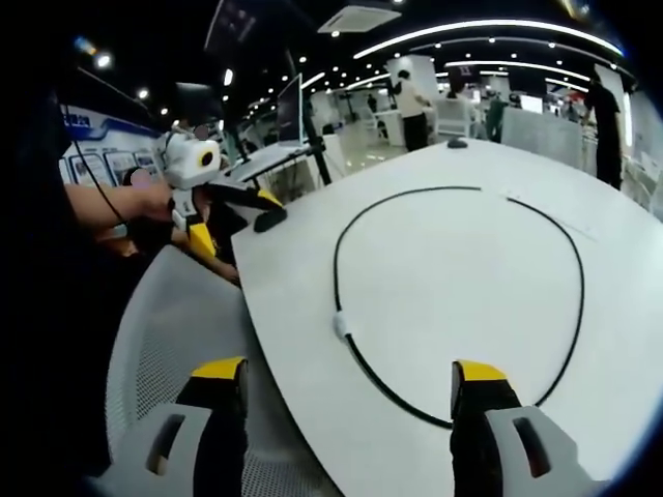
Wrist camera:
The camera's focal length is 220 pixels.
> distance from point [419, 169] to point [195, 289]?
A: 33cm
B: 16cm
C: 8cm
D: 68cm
D: 68cm
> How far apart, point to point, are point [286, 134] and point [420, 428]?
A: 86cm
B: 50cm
A: 86cm
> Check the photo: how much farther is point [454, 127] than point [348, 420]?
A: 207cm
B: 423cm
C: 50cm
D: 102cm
A: 207cm
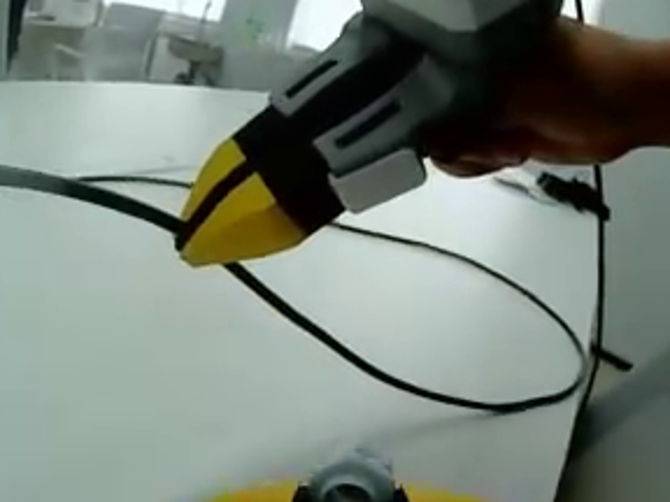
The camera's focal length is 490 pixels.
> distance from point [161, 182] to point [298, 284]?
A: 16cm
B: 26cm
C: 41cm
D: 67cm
B: 26cm
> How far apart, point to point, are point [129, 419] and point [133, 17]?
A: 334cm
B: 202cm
A: 334cm
